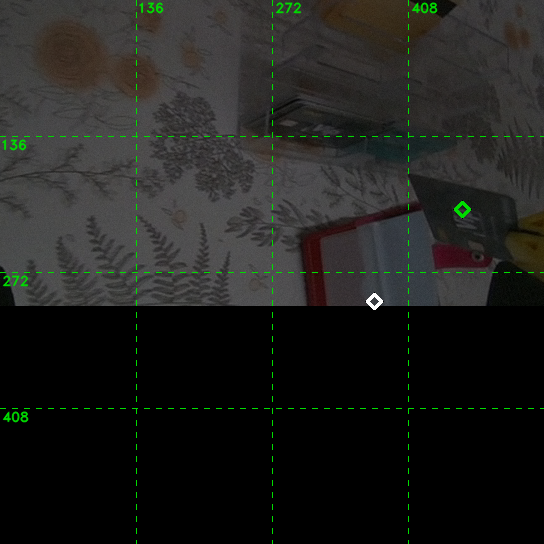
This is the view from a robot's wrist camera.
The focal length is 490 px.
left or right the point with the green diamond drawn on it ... right
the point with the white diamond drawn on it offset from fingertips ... 4.0 inches right / 9.1 inches down / 8.2 inches forward
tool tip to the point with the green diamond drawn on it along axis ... 6.0 inches
